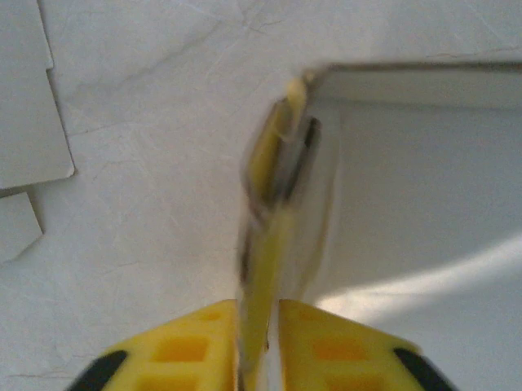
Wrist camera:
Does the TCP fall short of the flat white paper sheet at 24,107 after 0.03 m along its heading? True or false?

true

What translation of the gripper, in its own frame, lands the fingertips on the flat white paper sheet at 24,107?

left 85 mm, then up 51 mm, then forward 50 mm

